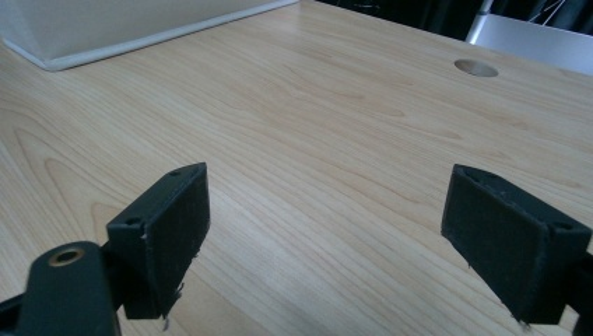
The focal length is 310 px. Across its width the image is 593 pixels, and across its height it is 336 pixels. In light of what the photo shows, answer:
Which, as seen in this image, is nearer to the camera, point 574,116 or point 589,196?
point 589,196

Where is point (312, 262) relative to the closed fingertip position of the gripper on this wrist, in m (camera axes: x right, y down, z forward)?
(0.000, 0.042, 0.044)

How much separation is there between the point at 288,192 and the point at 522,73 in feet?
1.135

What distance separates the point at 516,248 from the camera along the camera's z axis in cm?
6.8

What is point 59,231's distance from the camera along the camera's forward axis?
0.160 meters

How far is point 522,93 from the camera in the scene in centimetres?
32.0

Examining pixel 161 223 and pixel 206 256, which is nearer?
pixel 161 223

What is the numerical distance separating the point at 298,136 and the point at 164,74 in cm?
15.7

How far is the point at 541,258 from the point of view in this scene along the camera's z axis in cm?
6.3

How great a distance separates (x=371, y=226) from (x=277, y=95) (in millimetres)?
156

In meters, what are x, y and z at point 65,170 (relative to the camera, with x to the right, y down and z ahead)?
(-0.148, 0.002, 0.193)

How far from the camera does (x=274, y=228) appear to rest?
171 mm

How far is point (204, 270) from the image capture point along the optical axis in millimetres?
149

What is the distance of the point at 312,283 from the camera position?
0.149m

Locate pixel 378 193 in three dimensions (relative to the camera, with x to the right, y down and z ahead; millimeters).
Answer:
(53, 17, 196)

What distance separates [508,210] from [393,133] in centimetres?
18.3

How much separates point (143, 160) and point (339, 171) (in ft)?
0.436

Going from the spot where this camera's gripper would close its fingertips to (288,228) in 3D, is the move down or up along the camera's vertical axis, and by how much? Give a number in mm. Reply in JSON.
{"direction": "down", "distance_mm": 28}

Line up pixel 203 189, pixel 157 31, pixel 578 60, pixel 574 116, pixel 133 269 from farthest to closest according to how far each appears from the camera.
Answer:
1. pixel 578 60
2. pixel 157 31
3. pixel 574 116
4. pixel 203 189
5. pixel 133 269

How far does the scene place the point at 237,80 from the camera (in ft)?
0.969

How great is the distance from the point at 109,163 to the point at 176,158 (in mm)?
43

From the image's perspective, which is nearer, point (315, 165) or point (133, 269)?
point (133, 269)

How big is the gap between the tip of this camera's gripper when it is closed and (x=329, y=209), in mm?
74

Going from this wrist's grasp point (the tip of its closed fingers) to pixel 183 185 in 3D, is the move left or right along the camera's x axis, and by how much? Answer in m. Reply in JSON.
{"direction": "left", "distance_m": 0.039}

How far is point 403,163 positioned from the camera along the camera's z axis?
22.1 centimetres

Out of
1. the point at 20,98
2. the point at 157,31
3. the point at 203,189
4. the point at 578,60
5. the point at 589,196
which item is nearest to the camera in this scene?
the point at 203,189

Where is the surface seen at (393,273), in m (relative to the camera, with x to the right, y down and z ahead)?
(0.050, 0.054, 0.155)
